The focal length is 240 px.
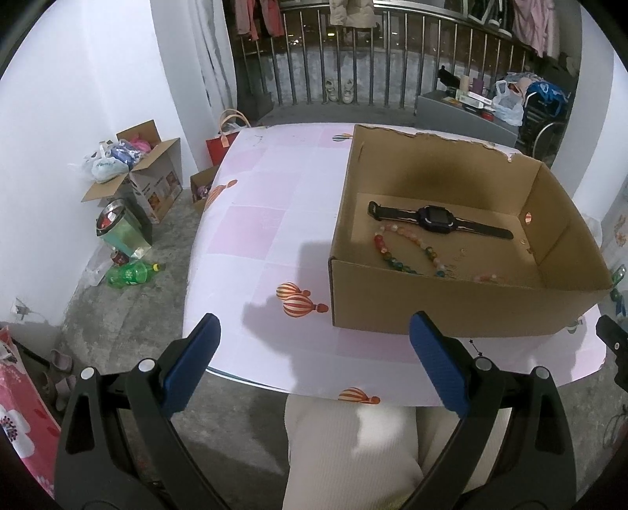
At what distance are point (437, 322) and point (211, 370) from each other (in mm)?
223

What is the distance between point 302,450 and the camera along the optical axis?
0.633 ft

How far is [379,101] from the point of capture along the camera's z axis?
1917mm

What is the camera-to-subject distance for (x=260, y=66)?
5.843ft

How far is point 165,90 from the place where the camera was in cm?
76.8

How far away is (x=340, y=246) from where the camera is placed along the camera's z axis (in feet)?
0.545

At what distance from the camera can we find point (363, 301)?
0.178 m

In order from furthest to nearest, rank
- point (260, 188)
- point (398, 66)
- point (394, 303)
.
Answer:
point (398, 66), point (260, 188), point (394, 303)

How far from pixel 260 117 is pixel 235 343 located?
2.114 meters

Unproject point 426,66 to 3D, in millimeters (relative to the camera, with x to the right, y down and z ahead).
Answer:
(995, -1644, 1513)

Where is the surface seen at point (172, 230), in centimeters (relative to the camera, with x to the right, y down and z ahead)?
(-70.7, -9.7, 104.1)

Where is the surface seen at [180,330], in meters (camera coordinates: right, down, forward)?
(-0.474, 0.284, 0.723)

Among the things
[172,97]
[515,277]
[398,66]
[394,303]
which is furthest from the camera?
[398,66]

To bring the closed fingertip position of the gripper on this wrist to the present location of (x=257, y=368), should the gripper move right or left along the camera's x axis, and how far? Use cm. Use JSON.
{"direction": "left", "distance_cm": 5.6}

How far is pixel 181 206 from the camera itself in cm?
115.8

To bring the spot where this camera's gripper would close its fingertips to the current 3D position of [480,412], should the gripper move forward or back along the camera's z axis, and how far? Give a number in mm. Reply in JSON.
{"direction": "back", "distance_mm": 87}

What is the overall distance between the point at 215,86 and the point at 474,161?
129.8 centimetres

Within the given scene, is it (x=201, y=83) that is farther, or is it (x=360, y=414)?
(x=201, y=83)

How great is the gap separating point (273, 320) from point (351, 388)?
0.106 metres

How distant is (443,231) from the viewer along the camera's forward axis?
0.948ft

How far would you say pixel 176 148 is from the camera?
40.80 inches

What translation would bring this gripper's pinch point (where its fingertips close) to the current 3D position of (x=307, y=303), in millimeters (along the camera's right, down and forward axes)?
(-7, 22, 122)

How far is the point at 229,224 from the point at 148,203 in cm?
97.5

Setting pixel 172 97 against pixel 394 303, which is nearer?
pixel 394 303

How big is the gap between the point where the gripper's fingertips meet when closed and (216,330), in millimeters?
54

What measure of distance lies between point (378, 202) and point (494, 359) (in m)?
0.259

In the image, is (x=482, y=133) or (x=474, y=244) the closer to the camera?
(x=474, y=244)
